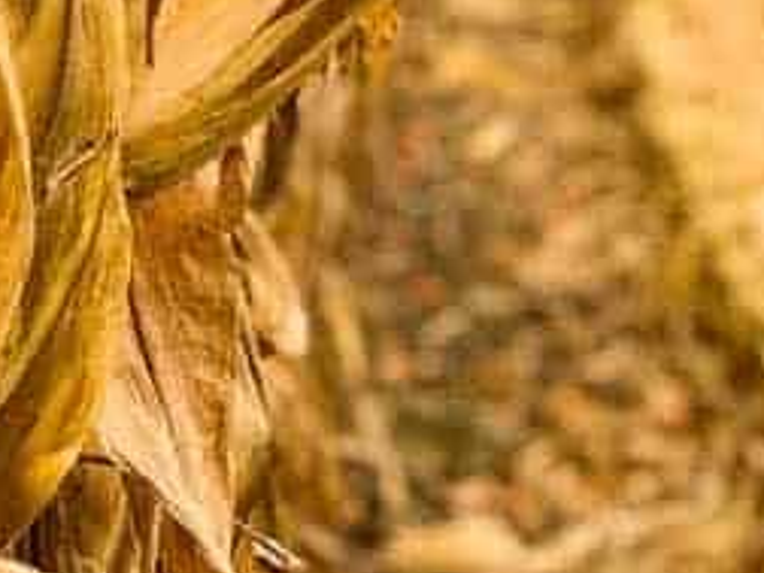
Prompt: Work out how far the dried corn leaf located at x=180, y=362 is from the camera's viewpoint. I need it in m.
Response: Around 1.64m.

